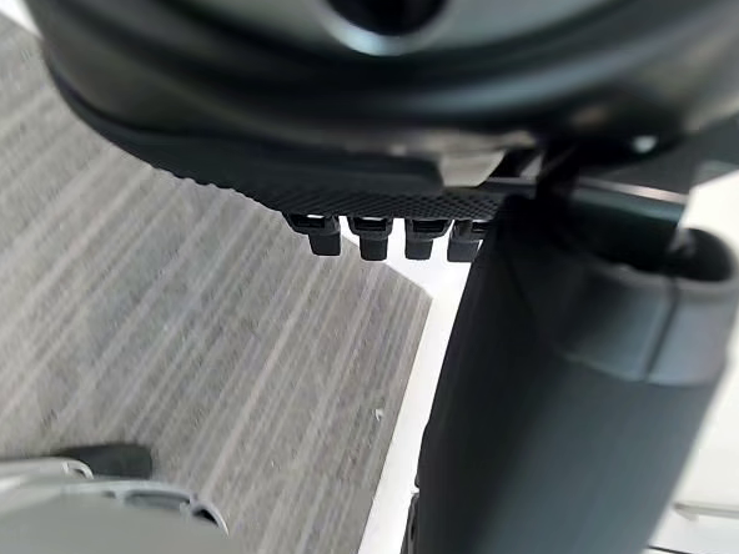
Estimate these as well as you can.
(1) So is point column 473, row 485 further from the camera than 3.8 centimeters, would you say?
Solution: Yes.
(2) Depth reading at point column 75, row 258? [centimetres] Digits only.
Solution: 55.4
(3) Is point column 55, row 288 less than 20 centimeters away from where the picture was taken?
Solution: No.
